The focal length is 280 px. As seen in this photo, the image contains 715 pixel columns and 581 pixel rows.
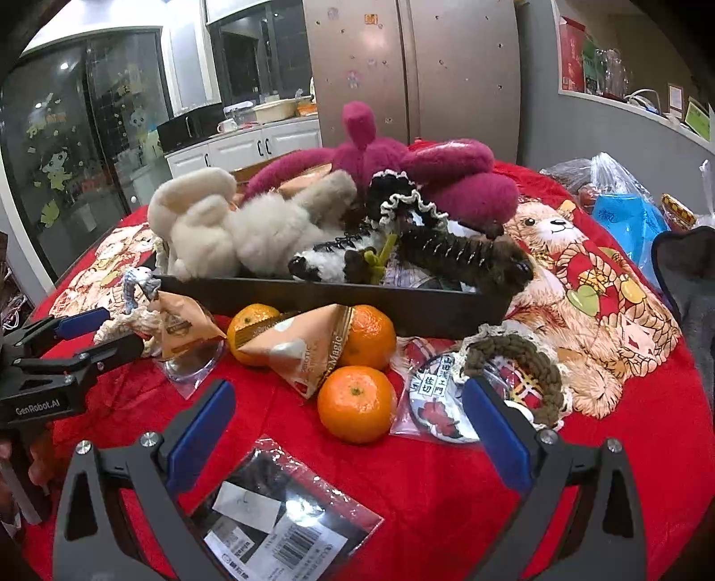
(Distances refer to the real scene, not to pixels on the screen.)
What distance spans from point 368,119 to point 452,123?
1012 millimetres

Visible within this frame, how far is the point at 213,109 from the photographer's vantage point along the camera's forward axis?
147.4 centimetres

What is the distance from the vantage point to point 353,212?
0.217m

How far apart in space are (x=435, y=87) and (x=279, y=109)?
3.396 ft

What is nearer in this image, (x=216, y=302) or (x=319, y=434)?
(x=319, y=434)

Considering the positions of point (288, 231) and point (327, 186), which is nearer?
point (288, 231)

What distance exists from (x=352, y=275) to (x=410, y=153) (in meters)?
0.124

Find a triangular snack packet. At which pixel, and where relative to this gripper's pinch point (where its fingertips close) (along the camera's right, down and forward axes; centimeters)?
[304, 353], offset (-2.3, -1.0, 0.1)

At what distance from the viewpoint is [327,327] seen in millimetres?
134

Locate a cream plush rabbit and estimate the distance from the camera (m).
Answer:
(215, 228), 0.174 m

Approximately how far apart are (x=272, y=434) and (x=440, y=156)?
0.739ft

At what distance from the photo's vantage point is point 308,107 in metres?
1.427

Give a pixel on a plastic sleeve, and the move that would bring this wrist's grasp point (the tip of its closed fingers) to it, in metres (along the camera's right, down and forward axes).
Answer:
(436, 398), offset (0.044, 0.016, 0.003)

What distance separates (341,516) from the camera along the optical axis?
9.1 centimetres

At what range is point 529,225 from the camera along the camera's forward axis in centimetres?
24.0

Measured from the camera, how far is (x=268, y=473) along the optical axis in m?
0.109

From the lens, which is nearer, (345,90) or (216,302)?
(216,302)

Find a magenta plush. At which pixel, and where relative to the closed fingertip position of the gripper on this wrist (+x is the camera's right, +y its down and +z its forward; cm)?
[407, 165], offset (4.6, -14.6, 7.4)

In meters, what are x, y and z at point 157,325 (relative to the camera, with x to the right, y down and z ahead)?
(-0.137, 0.019, 0.160)

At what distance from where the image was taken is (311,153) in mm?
230

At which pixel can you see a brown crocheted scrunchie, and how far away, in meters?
[523, 362], 0.139 meters

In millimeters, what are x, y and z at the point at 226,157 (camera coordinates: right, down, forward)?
(-834, -960, 1544)
